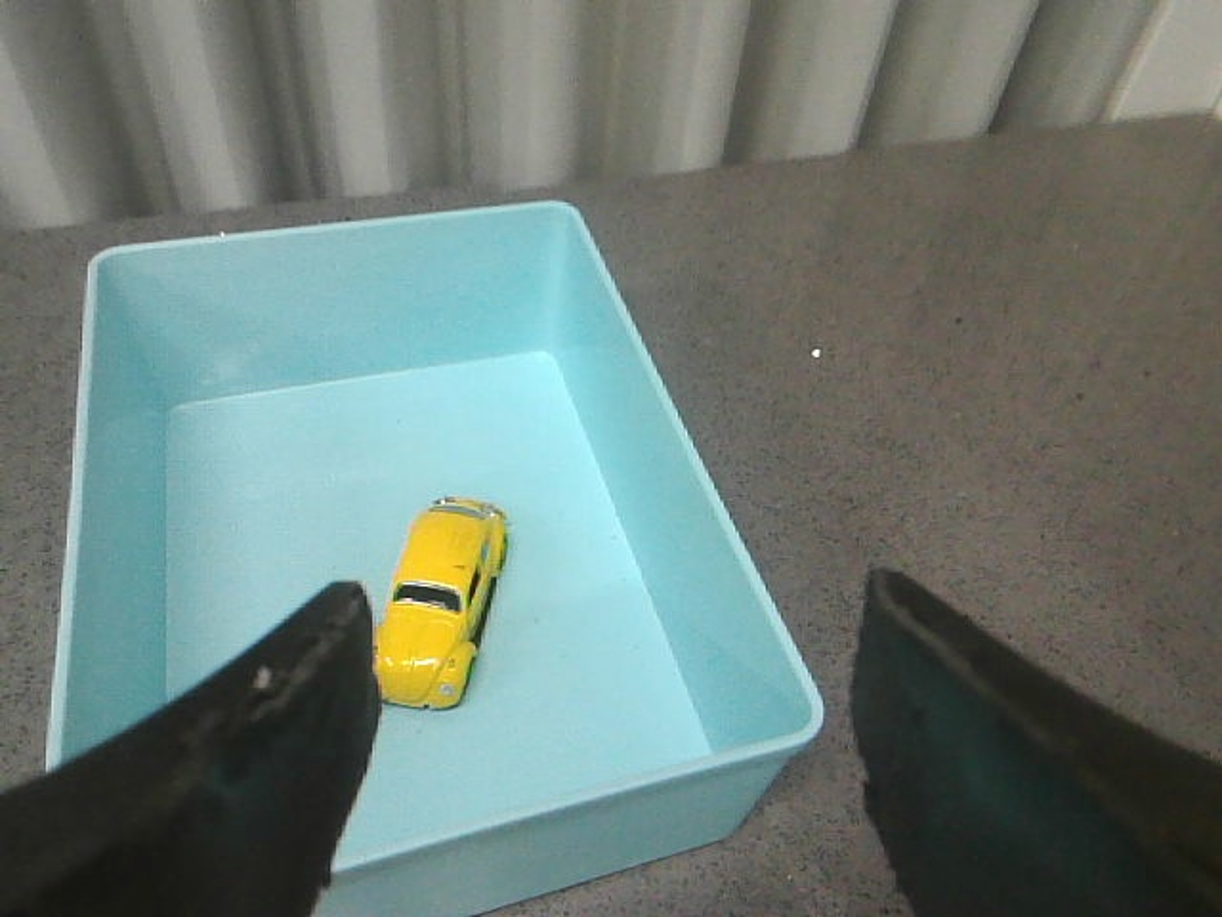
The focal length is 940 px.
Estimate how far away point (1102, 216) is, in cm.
76.1
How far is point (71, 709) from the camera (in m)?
0.29
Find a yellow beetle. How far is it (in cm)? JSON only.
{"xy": [451, 562], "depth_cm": 41.9}
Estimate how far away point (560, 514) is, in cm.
49.0
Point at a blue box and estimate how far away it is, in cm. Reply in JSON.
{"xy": [291, 386], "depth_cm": 53.1}
